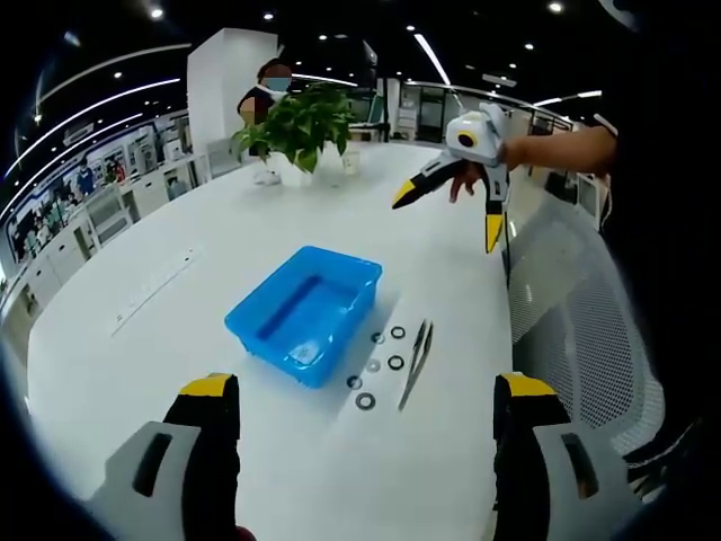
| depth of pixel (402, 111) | 5031 millimeters |
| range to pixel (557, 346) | 222 millimeters |
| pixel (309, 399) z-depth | 210 millimeters |
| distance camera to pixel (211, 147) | 1964 millimeters |
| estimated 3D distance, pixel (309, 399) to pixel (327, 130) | 668 millimeters |
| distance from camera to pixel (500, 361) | 241 millimeters |
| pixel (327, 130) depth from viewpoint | 599 millimeters |
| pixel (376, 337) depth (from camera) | 276 millimeters |
